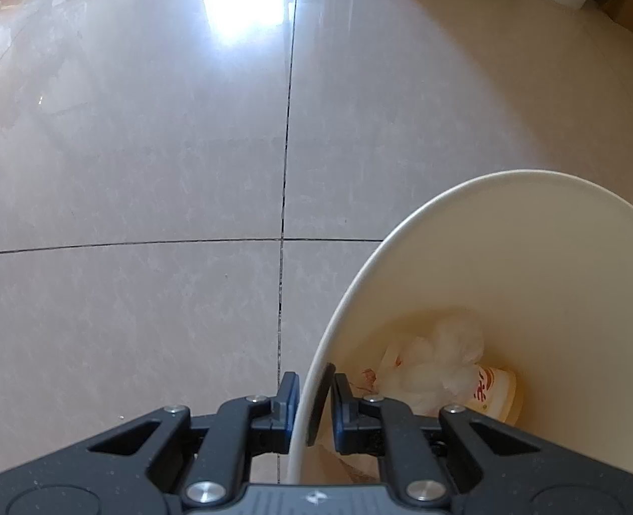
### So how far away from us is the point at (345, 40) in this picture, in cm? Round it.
approx. 58 cm

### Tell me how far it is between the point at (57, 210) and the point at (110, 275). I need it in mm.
approx. 154 mm

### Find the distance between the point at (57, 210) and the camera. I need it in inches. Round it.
approx. 17 in

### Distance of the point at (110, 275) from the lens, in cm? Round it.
approx. 40 cm

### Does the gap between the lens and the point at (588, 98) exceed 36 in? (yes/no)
no

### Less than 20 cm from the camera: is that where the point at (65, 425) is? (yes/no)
no

